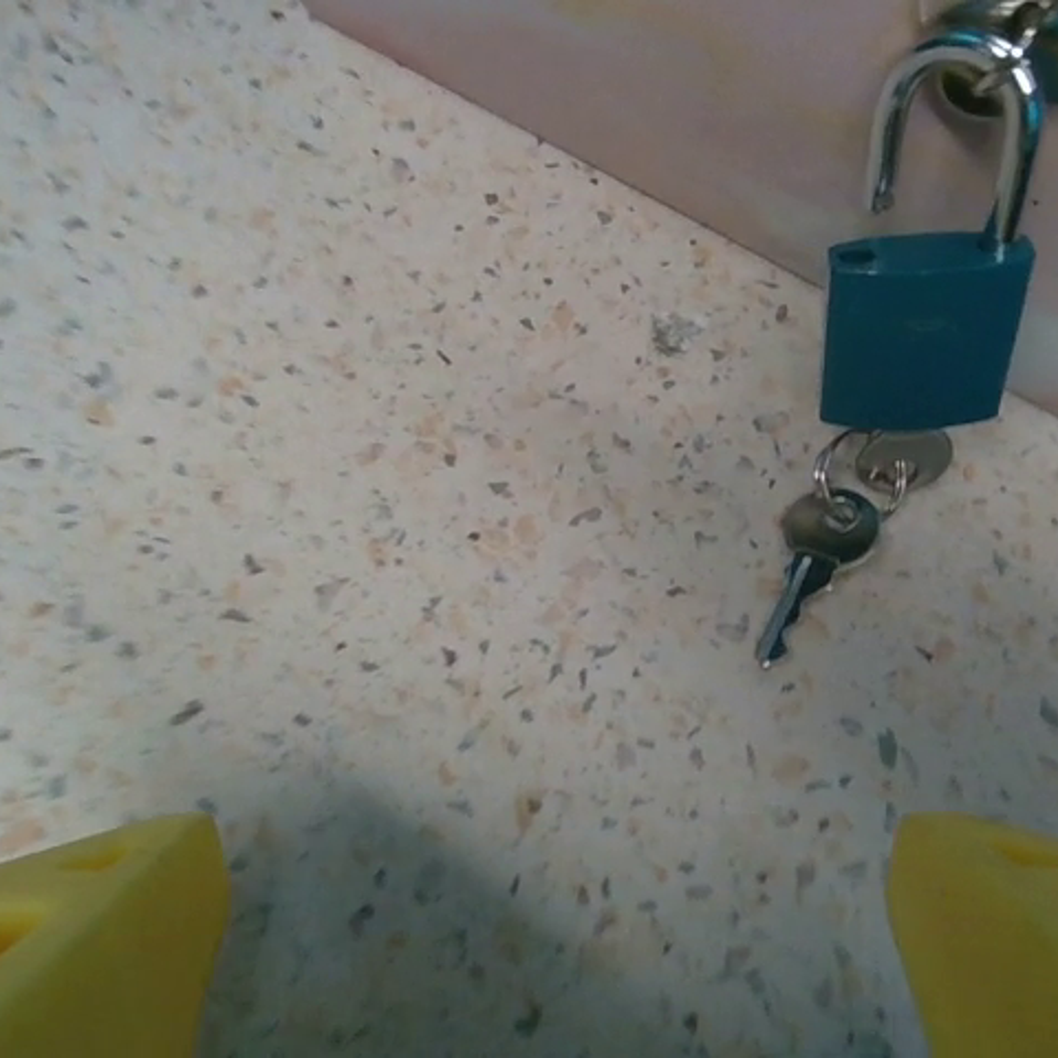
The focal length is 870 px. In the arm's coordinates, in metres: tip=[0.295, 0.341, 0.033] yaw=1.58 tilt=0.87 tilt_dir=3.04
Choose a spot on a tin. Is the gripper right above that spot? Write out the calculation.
Tin: at (717, 111)
Where the gripper would land: (535, 866)
Gap right in the image ≈ 0.026 m
Gap up in the image ≈ 0.110 m
Image right, in the arm's axes = (cos(yaw), sin(yaw)) = (cos(1.58), sin(1.58)) = (-0.009, 1.000)
Image up, in the arm's axes = (-sin(yaw), cos(yaw)) = (-1.000, -0.009)
Move = gap right × image right + gap up × image up = 0.026 × (-0.009, 1.000) + 0.110 × (-1.000, -0.009) = (-0.110, 0.025) m
Goal = tip + move = (0.295, 0.341) + (-0.110, 0.025) = (0.185, 0.366) m
Length of the move = √((-0.110)² + 0.025²) = 0.113 m
Lined up (within 0.02 m)? 0.113 ≥ 0.02, so no
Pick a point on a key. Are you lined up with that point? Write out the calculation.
Key: at (807, 578)
Where the gripper would land: (535, 866)
Gap right in the image ≈ 0.040 m
Gap up in the image ≈ 0.041 m
Image right, in the arm's axes = (cos(yaw), sin(yaw)) = (cos(1.58), sin(1.58)) = (-0.009, 1.000)
Image up, in the arm's axes = (-sin(yaw), cos(yaw)) = (-1.000, -0.009)
Move = gap right × image right + gap up × image up = 0.040 × (-0.009, 1.000) + 0.041 × (-1.000, -0.009) = (-0.041, 0.040) m
Goal = tip + move = (0.295, 0.341) + (-0.041, 0.040) = (0.254, 0.381) m
Length of the move = √((-0.041)² + 0.040²) = 0.057 m
Lined up (within 0.02 m)? 0.057 ≥ 0.02, so no
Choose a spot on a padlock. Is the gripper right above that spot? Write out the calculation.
Padlock: at (924, 331)
Where the gripper would land: (535, 866)
Gap right in the image ≈ 0.048 m
Gap up in the image ≈ 0.065 m
Image right, in the arm's axes = (cos(yaw), sin(yaw)) = (cos(1.58), sin(1.58)) = (-0.009, 1.000)
Image up, in the arm's axes = (-sin(yaw), cos(yaw)) = (-1.000, -0.009)
Move = gap right × image right + gap up × image up = 0.048 × (-0.009, 1.000) + 0.065 × (-1.000, -0.009) = (-0.065, 0.047) m
Goal = tip + move = (0.295, 0.341) + (-0.065, 0.047) = (0.230, 0.388) m
Length of the move = √((-0.065)² + 0.047²) = 0.080 m
Lined up (within 0.02 m)? 0.080 ≥ 0.02, so no
